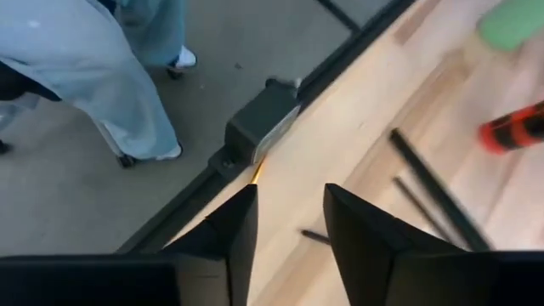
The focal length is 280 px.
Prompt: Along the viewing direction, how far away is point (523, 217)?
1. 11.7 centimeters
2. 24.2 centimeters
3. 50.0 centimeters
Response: 2.

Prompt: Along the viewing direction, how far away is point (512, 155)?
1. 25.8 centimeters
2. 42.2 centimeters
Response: 1.

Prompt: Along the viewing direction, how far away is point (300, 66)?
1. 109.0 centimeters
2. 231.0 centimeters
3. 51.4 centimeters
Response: 1.

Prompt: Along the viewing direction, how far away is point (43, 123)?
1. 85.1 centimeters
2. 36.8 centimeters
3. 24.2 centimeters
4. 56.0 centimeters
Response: 1.

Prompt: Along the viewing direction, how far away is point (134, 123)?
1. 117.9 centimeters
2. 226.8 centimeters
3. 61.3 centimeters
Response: 3.

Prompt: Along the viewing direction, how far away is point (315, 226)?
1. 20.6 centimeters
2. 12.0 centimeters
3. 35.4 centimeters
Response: 1.

